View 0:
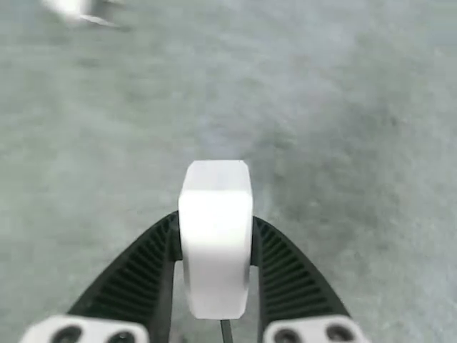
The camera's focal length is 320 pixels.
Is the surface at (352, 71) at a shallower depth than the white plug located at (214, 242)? No
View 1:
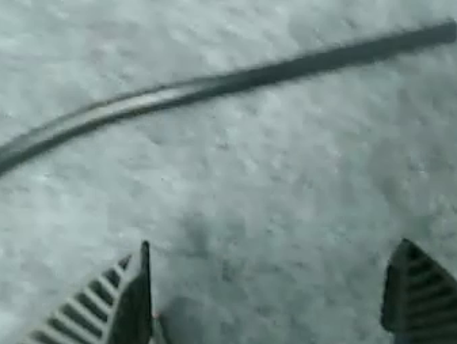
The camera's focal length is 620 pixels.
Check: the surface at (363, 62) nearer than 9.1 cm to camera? No
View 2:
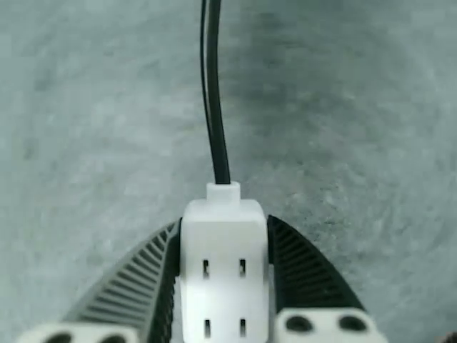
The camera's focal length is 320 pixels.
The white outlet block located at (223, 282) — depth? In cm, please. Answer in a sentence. The distance from the camera to the white outlet block located at (223, 282) is 11.3 cm.
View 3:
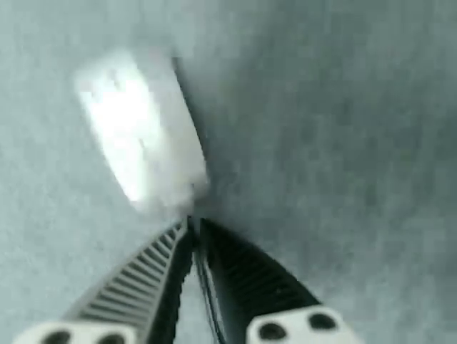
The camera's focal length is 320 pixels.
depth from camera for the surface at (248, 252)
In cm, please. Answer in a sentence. The distance between the lens and the surface at (248, 252) is 10.1 cm.
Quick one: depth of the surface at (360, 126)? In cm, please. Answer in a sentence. The depth of the surface at (360, 126) is 11.0 cm.
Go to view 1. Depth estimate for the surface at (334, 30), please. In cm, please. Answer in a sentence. From the look of it, the surface at (334, 30) is 15.9 cm from the camera.
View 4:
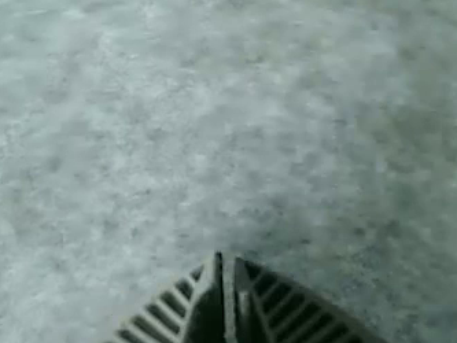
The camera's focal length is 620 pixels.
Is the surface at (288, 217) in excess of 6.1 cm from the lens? Yes
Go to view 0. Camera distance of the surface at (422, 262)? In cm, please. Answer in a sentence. The distance between the lens and the surface at (422, 262) is 27.7 cm.
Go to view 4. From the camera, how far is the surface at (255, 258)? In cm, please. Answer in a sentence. The surface at (255, 258) sits 14.5 cm from the camera.
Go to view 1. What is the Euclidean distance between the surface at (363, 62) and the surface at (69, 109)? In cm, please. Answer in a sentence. The vector from the surface at (363, 62) to the surface at (69, 109) has a length of 7.4 cm.
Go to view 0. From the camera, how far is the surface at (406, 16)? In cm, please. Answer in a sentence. Measured from the camera, the surface at (406, 16) is 22.1 cm away.
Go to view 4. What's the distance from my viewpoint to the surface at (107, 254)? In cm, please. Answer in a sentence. The z-distance from the camera to the surface at (107, 254) is 14.8 cm.
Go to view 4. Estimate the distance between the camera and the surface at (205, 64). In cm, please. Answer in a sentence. Looking through the camera, the surface at (205, 64) is about 15.3 cm away.
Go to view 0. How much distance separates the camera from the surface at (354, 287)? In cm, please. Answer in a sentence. The surface at (354, 287) lies at roughly 26.6 cm from the camera.
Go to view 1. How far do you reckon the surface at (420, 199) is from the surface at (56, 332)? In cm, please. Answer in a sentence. distance from the surface at (420, 199) to the surface at (56, 332) is roughly 10.4 cm
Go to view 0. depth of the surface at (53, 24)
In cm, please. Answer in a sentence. From the look of it, the surface at (53, 24) is 17.2 cm from the camera.
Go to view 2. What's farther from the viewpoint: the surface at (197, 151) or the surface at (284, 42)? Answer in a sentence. For the surface at (197, 151) versus the surface at (284, 42), the deeper object is the surface at (197, 151).
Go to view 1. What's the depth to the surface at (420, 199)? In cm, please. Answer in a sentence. From the lens, the surface at (420, 199) is about 16.3 cm away.
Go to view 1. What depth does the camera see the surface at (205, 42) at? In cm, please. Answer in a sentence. The range from the camera to the surface at (205, 42) is 15.5 cm.
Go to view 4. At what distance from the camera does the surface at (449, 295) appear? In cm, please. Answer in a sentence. The estimated depth of the surface at (449, 295) from the camera is 14.3 cm.
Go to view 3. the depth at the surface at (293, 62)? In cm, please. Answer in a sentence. Along the camera's viewing axis, the surface at (293, 62) is 10.8 cm out.
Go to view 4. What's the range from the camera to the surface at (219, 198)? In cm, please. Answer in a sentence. From the lens, the surface at (219, 198) is about 14.8 cm away.
